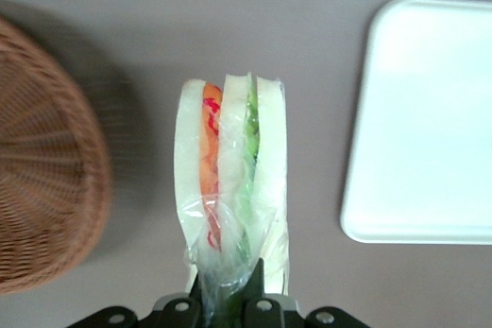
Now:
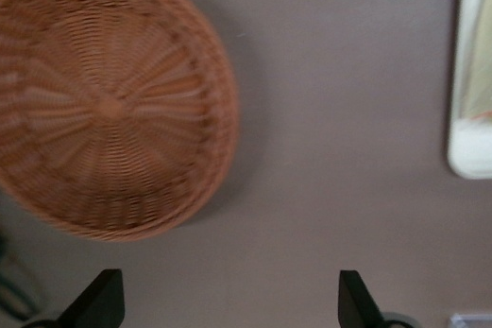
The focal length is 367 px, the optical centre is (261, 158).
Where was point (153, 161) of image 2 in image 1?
[25, 208]
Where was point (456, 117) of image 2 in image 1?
[352, 180]
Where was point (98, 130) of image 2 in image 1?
out of view
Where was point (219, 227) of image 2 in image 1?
[107, 269]
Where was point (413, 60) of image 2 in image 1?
[312, 122]
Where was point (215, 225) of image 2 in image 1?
[103, 267]
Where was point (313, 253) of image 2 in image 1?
hidden
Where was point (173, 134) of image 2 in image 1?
[46, 183]
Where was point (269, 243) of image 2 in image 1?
[160, 285]
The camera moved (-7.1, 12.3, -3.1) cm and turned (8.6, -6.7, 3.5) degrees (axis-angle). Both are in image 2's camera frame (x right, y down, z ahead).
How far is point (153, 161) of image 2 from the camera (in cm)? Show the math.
Same point in image 1: (25, 208)
Lens distortion: small
With the camera's turn undone = (25, 208) rotated by (-8.6, 6.7, -3.5) degrees = (80, 273)
Parallax in y = 273 - 161 = 112 px
Pixels from centre = 273 - 158 = 115 px
Depth = (focal length * move down - pixels from centre * move ahead) / parallax = (367 * 12.3 - 115 * (-3.1)) / 112 = (4514.1 - (-356.5)) / 112 = 4870.6 / 112 = 43.5 cm
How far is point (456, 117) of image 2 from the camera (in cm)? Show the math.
Same point in image 1: (352, 180)
Lens distortion: small
With the camera's turn undone = (352, 180) rotated by (-8.6, 6.7, -3.5) degrees = (405, 231)
Parallax in y = 231 - 117 = 114 px
Pixels from centre = 231 - 158 = 73 px
Depth = (focal length * move down - pixels from centre * move ahead) / parallax = (367 * 12.3 - 73 * (-3.1)) / 114 = (4514.1 - (-226.3)) / 114 = 4740.4 / 114 = 41.6 cm
